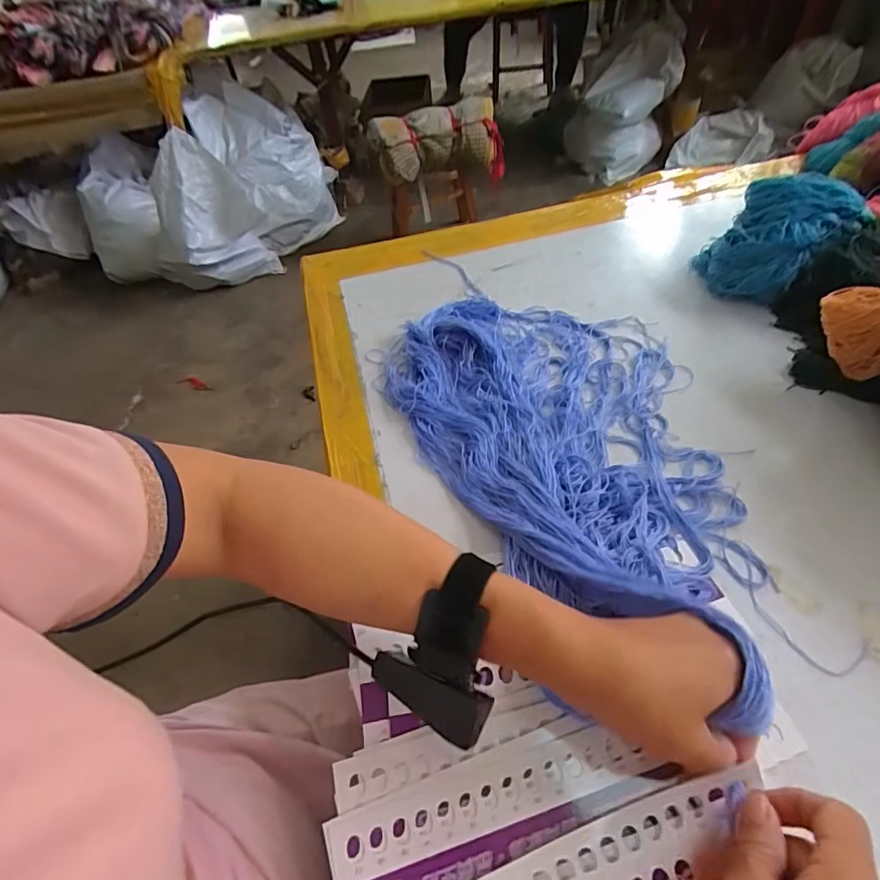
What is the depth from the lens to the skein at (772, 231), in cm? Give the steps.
Opposite edges: (709, 292), (845, 183)
Real span across the line of sight ≈ 19.6 cm
Apparent span = sqrt((845 - 709)^2 + (292 - 183)^2) = 174 px
Focal length ≈ 520 px
Distance from the camera = focal length * real span / apparent span = 520 * 19.6 / 174 = 58.6 cm
